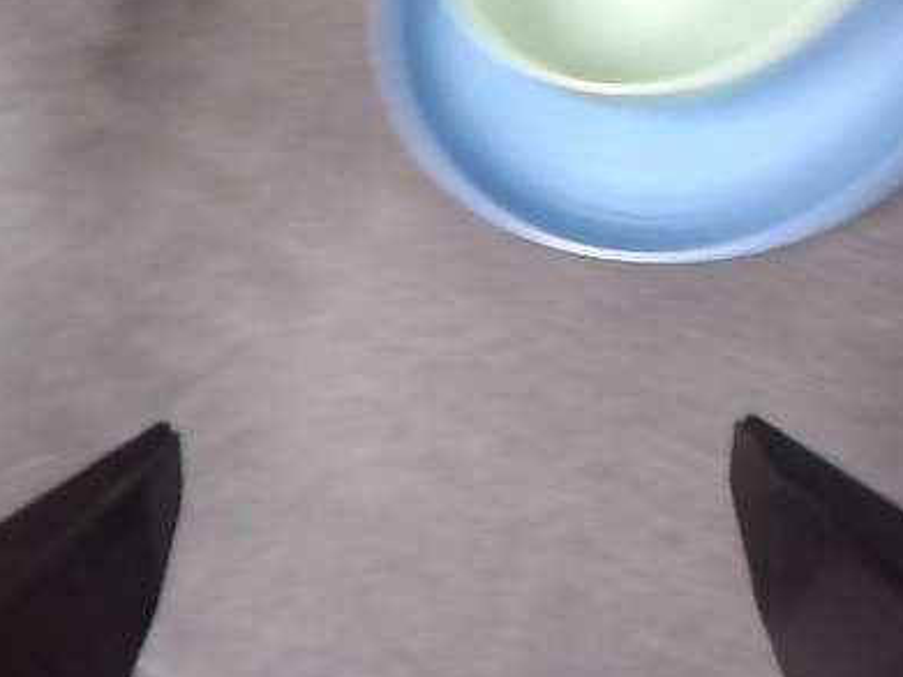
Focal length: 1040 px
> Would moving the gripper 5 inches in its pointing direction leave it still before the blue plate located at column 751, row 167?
Yes.
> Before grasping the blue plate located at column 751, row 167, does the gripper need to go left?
No.
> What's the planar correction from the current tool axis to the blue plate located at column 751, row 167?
3.8 inches to the right, 1.5 inches down.
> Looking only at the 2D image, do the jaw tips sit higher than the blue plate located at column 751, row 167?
No.
